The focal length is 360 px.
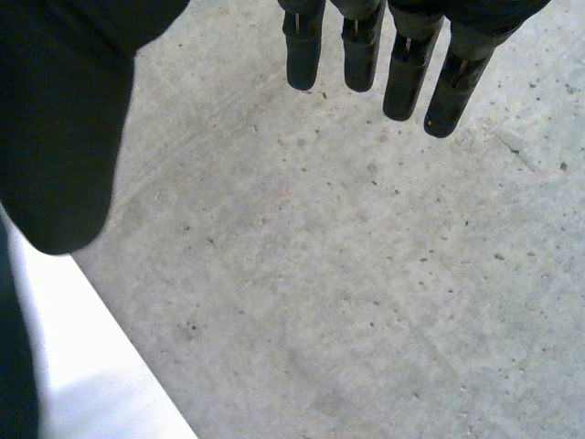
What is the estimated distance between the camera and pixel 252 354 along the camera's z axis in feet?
1.537

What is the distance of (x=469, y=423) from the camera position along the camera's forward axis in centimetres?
43.3

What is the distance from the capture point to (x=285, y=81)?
529mm

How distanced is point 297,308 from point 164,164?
0.280m

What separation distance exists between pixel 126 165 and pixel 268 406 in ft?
1.271

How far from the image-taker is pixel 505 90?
500mm

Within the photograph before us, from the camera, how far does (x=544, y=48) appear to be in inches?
19.92

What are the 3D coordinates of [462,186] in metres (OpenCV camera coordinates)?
(0.232, -0.041, 0.482)

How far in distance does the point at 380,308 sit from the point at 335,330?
64 millimetres

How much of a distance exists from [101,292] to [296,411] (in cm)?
30.7

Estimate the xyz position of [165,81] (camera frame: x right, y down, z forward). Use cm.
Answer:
(-18.7, -20.5, 54.5)

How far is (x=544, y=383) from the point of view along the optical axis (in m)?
0.433

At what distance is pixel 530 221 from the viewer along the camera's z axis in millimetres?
467

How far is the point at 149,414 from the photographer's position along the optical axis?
1.339 feet

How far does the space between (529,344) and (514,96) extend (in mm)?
331

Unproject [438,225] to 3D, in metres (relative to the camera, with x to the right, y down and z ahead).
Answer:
(0.197, 0.012, 0.476)

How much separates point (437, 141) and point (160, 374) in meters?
0.488

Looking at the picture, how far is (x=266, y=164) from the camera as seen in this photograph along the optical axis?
1.672 feet
